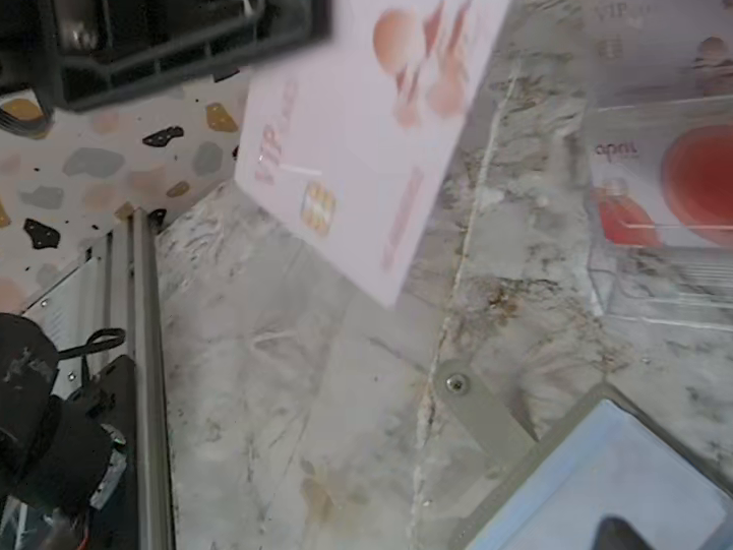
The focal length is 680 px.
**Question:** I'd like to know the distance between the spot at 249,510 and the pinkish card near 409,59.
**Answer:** Around 34.6 cm.

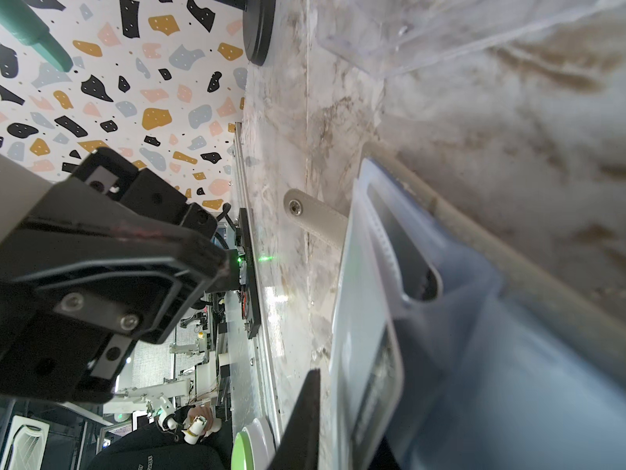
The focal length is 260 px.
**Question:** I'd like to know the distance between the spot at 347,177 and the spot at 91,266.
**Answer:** Around 11.3 cm.

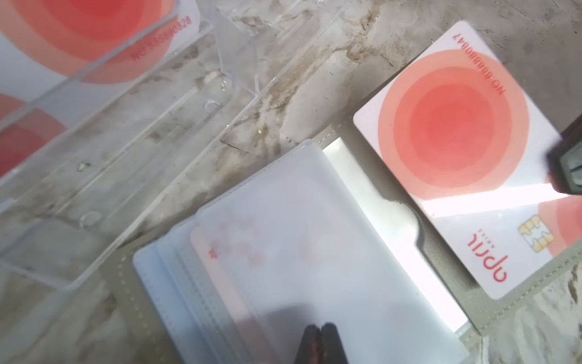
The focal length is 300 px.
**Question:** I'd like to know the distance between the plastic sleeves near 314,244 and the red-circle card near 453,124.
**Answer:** Around 6.6 cm.

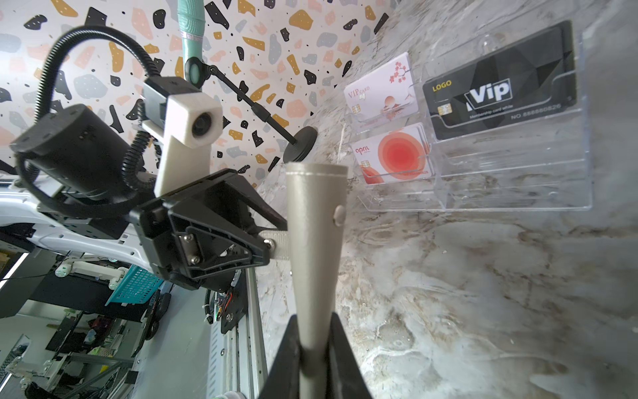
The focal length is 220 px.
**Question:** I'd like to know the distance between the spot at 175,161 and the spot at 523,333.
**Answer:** Around 28.2 cm.

